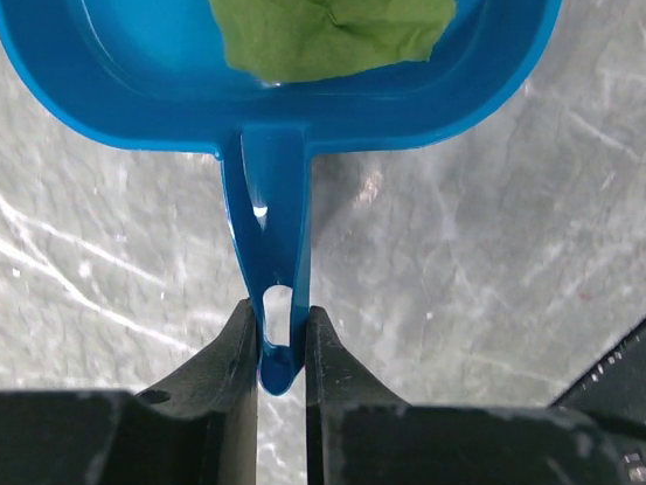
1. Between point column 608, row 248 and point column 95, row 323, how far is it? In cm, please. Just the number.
20.3
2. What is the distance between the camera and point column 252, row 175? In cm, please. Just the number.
11.2
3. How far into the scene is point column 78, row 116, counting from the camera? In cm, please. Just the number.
10.4
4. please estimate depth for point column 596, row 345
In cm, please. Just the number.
19.4
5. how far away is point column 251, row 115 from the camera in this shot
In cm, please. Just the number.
11.2
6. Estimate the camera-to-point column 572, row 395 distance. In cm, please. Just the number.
21.2
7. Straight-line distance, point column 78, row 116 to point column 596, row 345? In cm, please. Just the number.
20.7
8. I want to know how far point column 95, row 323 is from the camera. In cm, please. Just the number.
19.1
